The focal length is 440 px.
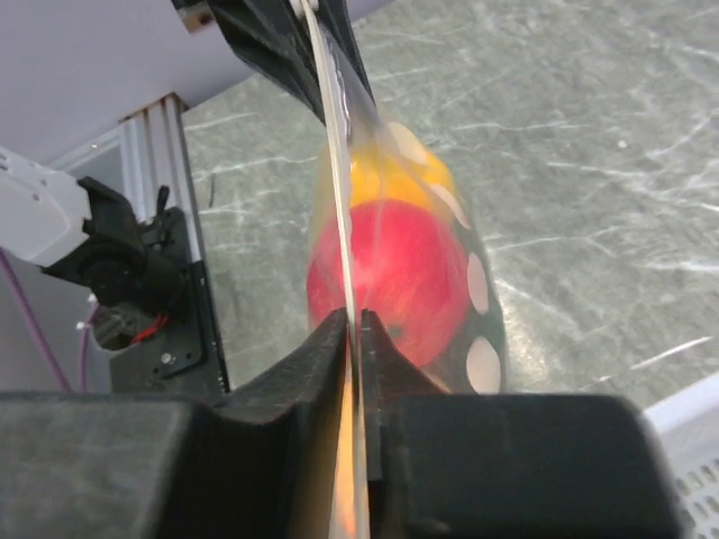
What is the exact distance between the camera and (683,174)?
377mm

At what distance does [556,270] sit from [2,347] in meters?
0.630

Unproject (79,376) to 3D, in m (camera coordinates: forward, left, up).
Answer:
(0.476, 0.315, -0.120)

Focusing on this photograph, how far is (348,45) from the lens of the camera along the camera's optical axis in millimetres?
171

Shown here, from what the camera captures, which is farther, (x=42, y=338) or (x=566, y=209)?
(x=42, y=338)

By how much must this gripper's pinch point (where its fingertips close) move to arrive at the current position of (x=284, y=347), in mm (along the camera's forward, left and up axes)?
(278, 75, -59)

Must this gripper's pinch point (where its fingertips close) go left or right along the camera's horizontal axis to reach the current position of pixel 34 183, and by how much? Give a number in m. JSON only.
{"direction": "left", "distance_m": 0.236}

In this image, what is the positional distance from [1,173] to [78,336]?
268mm

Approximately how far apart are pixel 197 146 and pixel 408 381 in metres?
0.564

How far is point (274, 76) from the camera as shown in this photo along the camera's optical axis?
0.648 feet

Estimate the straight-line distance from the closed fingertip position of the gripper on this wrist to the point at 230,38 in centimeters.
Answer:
14.6

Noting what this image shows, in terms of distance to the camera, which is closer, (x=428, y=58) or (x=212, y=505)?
(x=212, y=505)

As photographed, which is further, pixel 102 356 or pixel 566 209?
pixel 102 356

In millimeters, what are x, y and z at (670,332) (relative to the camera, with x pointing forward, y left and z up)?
(336, -232, -51)

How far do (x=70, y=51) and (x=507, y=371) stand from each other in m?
0.610

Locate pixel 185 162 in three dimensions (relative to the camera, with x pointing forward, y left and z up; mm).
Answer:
(565, 234, 135)

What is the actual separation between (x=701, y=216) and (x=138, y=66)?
65.1 cm

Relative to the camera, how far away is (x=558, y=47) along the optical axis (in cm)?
46.2

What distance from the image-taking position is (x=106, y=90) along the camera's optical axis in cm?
58.3

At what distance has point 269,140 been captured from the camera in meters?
0.535

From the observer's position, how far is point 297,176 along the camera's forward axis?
500 mm

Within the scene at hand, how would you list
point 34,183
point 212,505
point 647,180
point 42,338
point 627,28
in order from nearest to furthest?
point 212,505
point 34,183
point 647,180
point 627,28
point 42,338

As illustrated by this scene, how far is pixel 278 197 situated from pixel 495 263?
0.251 metres

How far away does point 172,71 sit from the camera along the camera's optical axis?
0.592 m

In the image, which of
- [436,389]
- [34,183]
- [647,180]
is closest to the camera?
[436,389]

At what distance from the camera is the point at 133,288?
1.345 feet

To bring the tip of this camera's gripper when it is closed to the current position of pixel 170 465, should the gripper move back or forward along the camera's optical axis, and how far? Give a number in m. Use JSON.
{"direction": "back", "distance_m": 0.115}
